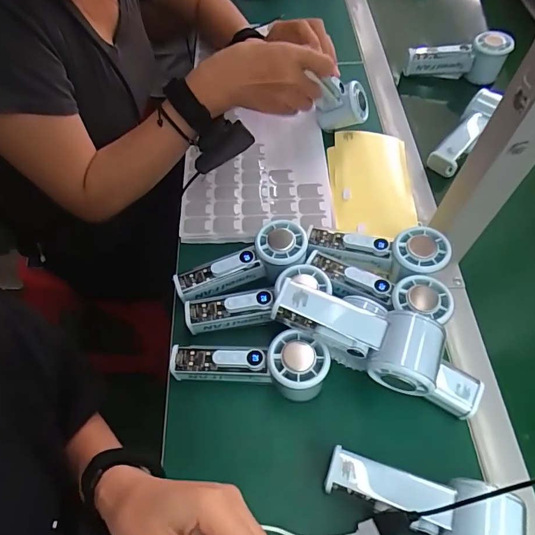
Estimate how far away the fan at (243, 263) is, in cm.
46.4
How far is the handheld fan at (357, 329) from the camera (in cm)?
38.1
